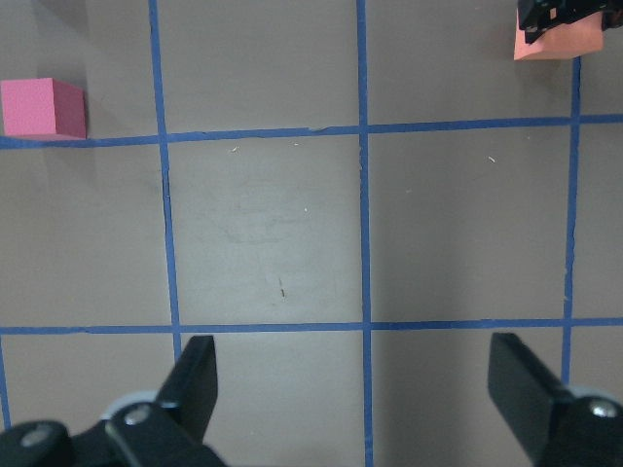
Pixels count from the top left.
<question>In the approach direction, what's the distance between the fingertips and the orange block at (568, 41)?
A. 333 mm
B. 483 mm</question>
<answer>A. 333 mm</answer>
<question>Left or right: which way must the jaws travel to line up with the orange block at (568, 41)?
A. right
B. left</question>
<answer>A. right</answer>
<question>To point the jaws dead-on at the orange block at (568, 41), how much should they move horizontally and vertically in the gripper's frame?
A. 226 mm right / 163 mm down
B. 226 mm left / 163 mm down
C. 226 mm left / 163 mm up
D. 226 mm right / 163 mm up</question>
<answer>D. 226 mm right / 163 mm up</answer>
